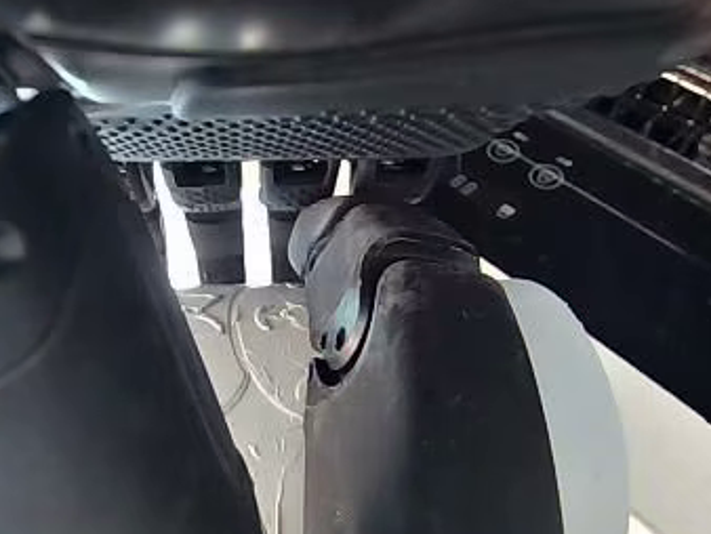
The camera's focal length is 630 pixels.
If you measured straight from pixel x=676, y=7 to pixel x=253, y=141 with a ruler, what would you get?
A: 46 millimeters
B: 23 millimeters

A

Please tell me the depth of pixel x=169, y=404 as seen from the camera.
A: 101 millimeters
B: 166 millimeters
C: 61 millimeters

C

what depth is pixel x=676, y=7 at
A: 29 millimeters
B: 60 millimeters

B

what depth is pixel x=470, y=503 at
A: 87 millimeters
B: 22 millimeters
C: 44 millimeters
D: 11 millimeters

A

